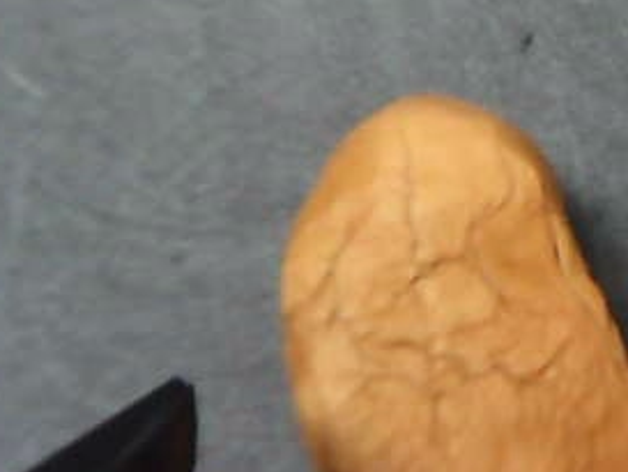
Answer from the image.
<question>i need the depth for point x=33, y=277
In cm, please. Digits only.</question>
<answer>20.6</answer>
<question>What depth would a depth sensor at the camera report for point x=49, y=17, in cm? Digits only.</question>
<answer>22.1</answer>
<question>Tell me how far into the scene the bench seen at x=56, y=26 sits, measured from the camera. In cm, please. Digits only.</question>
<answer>22.0</answer>
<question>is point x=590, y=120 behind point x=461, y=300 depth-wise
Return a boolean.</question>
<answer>True</answer>
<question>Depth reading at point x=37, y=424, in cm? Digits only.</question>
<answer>19.8</answer>
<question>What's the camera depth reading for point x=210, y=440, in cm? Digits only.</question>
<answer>19.4</answer>
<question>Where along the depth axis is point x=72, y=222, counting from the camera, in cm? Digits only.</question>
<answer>20.8</answer>
